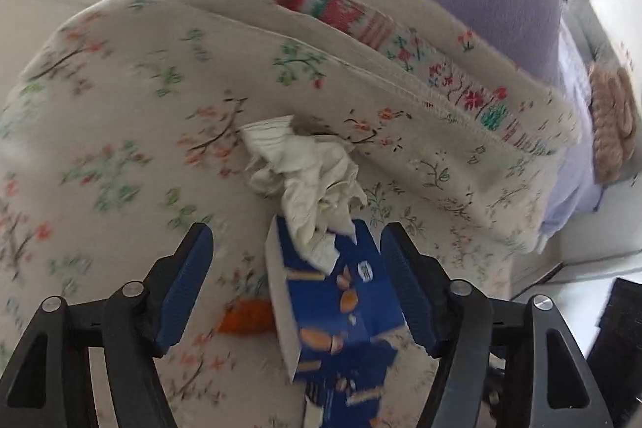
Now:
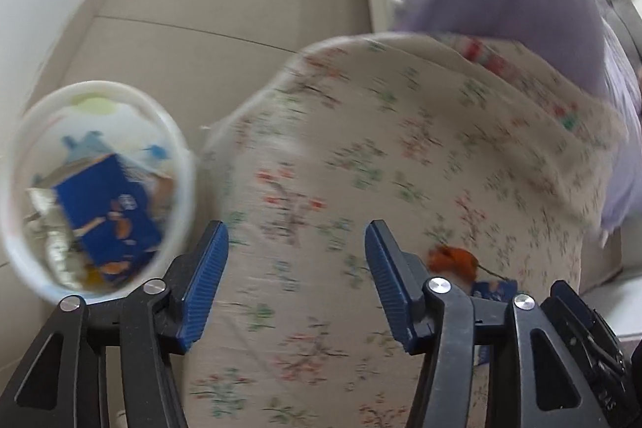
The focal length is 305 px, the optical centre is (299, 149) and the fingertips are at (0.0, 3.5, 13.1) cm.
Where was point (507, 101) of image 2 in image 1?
[367, 77]
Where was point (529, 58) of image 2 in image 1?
[408, 0]
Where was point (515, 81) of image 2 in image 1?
[383, 43]
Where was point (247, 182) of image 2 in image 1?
out of view
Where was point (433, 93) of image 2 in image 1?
[232, 65]
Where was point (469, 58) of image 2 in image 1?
[289, 4]
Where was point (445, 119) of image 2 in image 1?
[259, 107]
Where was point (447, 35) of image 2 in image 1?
out of view
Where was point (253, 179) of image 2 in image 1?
out of view
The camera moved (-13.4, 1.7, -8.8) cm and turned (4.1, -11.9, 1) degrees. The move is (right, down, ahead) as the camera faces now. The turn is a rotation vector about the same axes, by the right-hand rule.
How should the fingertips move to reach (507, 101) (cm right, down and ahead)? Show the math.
Same point in image 1: (367, 77)
Lens distortion: too large to triangulate
Estimated depth ≈ 24.7 cm
Right of the camera ≈ 20.7 cm
Down from the camera ≈ -4.7 cm
From the fingertips = (right, down, depth) − fingertips = (20.7, -4.7, 24.7) − (0.0, 3.5, 13.1) = (20.7, -8.2, 11.6) cm
Between the fingers? no
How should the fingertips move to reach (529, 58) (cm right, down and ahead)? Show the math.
Same point in image 1: (408, 0)
Lens distortion: too large to triangulate
Estimated depth ≈ 22.0 cm
Right of the camera ≈ 22.0 cm
Down from the camera ≈ -8.7 cm
From the fingertips = (right, down, depth) − fingertips = (22.0, -8.7, 22.0) − (0.0, 3.5, 13.1) = (22.0, -12.2, 8.9) cm
Between the fingers? no
